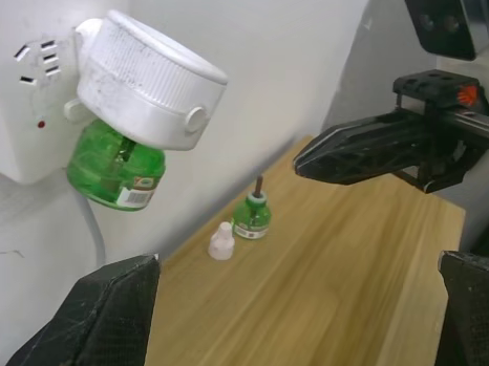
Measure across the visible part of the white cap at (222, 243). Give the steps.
Physical size ≈ 3.9 cm
Edge pixels: (218, 259), (228, 222)
Size in the image = √((228 - 218)² + (259 - 222)²) = 38 px
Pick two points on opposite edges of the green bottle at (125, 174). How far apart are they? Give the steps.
Physical size ≈ 3.9 cm
Edge pixels: (76, 150), (154, 189)
Size in the image = √((154 - 76)² + (189 - 150)²) = 87 px
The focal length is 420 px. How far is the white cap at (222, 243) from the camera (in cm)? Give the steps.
Depth = focal length × physical size / size in the image = 420 × 3.9 / 38 = 43.1 cm
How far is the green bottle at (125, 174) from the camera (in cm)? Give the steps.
Depth = focal length × physical size / size in the image = 420 × 3.9 / 87 = 18.8 cm
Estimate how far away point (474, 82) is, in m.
0.222
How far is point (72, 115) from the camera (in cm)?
22.5
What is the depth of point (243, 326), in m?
0.370
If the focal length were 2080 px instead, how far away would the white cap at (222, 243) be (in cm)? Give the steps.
Depth = focal length × physical size / size in the image = 2080 × 3.9 / 38 = 213.5 cm
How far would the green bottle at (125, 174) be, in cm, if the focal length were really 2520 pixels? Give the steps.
Depth = focal length × physical size / size in the image = 2520 × 3.9 / 87 = 113.0 cm
